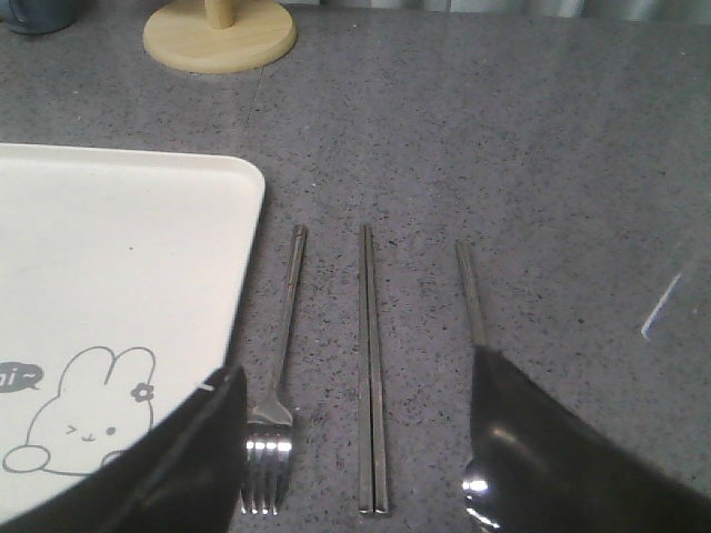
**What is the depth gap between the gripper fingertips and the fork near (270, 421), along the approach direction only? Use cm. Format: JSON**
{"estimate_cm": 13.7}

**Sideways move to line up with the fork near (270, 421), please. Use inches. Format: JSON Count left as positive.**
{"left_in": 1.8}

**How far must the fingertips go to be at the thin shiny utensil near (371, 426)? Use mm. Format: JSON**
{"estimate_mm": 177}

